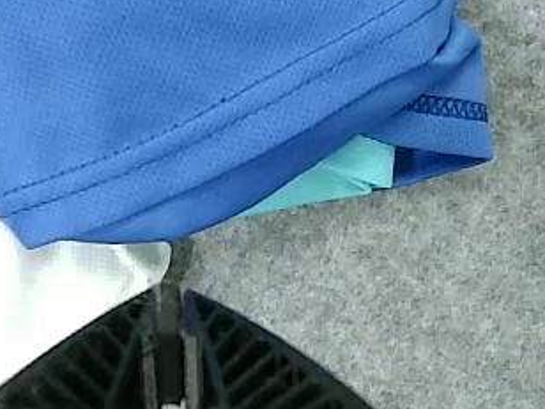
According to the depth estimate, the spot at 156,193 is 8 inches from the camera.
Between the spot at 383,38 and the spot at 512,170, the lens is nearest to the spot at 383,38.
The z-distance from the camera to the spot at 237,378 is 5 inches.
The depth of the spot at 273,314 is 11 inches.
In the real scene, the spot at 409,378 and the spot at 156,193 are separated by 5 inches, point to point.
